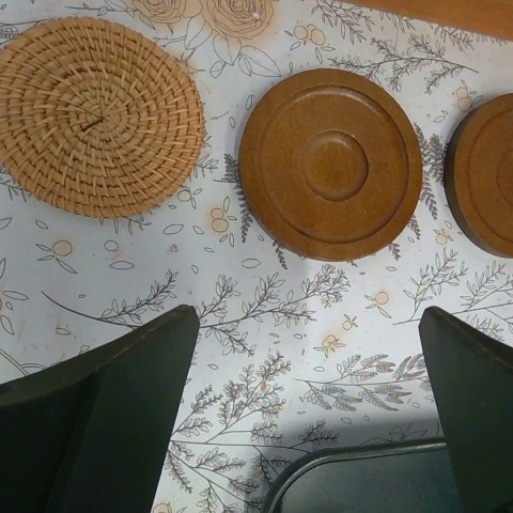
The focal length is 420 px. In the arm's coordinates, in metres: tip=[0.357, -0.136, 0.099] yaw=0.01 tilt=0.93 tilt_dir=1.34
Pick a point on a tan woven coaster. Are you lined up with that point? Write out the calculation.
Tan woven coaster: at (93, 118)
Spot straight below the gripper: (261, 296)
Error right in the picture ≈ -0.085 m
Error up in the picture ≈ 0.091 m
Picture right, in the arm's axes = (cos(yaw), sin(yaw)) = (cos(0.01), sin(0.01)) = (1.000, 0.010)
Picture up, in the arm's axes = (-sin(yaw), cos(yaw)) = (-0.010, 1.000)
Move = error right × picture right + error up × picture up = -0.085 × (1.000, 0.010) + 0.091 × (-0.010, 1.000) = (-0.086, 0.090) m
Target = tip + move = (0.357, -0.136) + (-0.086, 0.090) = (0.271, -0.046) m
Length of the move = √((-0.086)² + 0.090²) = 0.124 m
Lined up (within 0.02 m)? 0.124 ≥ 0.02, so no
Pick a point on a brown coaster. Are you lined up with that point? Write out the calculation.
Brown coaster: at (330, 159)
Spot straight below the gripper: (261, 296)
Error right in the picture ≈ 0.039 m
Error up in the picture ≈ 0.079 m
Picture right, in the arm's axes = (cos(yaw), sin(yaw)) = (cos(0.01), sin(0.01)) = (1.000, 0.010)
Picture up, in the arm's axes = (-sin(yaw), cos(yaw)) = (-0.010, 1.000)
Move = error right × picture right + error up × picture up = 0.039 × (1.000, 0.010) + 0.079 × (-0.010, 1.000) = (0.038, 0.079) m
Target = tip + move = (0.357, -0.136) + (0.038, 0.079) = (0.395, -0.057) m
Length of the move = √(0.038² + 0.079²) = 0.088 m
Lined up (within 0.02 m)? 0.088 ≥ 0.02, so no
